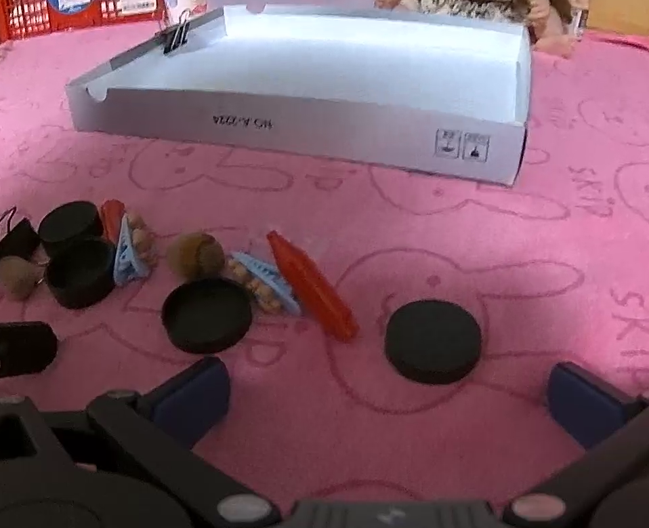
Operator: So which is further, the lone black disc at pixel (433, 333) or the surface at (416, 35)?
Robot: surface at (416, 35)
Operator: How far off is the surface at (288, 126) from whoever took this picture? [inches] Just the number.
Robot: 10.4
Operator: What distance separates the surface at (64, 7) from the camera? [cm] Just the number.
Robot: 62.1
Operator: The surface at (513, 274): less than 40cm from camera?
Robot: yes
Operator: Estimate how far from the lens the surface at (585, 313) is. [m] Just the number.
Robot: 0.177
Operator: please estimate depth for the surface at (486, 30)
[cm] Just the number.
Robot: 39.1
